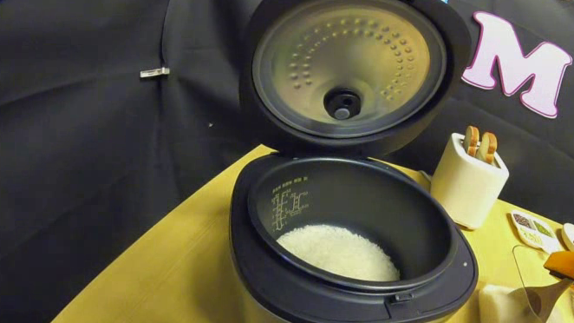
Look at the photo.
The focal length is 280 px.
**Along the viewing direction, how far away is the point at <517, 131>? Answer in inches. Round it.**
About 24 in.

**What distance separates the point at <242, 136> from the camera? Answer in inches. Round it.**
About 36 in.

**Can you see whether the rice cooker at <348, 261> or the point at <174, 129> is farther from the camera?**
The point at <174, 129>.

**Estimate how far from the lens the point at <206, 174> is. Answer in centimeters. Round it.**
About 97 cm.

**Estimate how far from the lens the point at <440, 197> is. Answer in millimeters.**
About 505 mm.

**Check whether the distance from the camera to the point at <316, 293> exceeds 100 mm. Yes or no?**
Yes.

